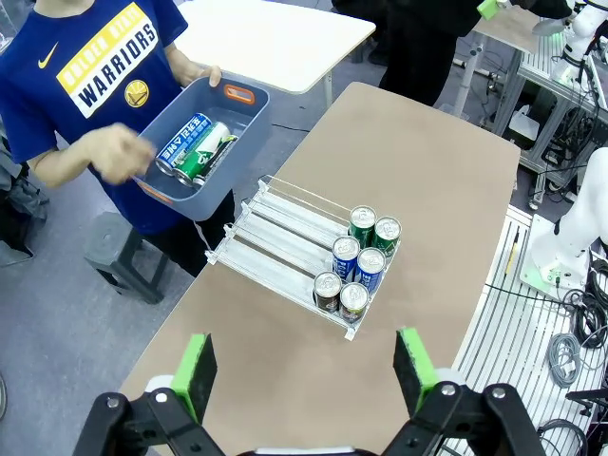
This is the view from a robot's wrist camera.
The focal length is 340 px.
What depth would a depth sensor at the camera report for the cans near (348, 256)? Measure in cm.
61.9
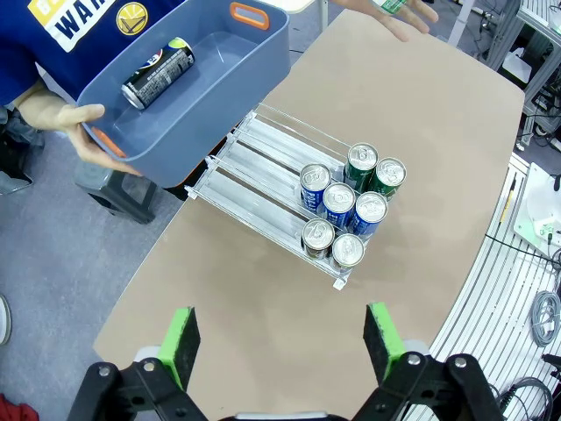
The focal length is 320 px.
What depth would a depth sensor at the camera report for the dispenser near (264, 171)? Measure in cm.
66.8
